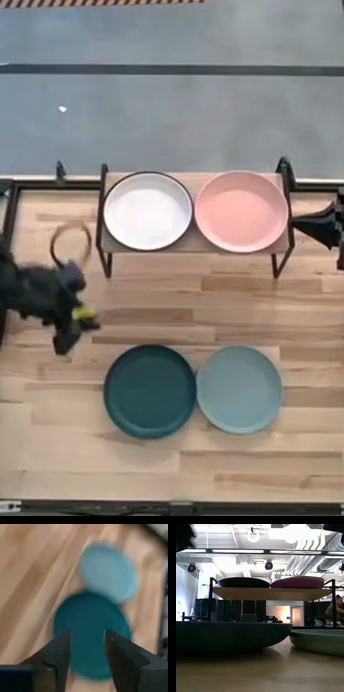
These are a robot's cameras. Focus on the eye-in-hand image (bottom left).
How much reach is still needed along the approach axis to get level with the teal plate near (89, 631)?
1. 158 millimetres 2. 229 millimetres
2.
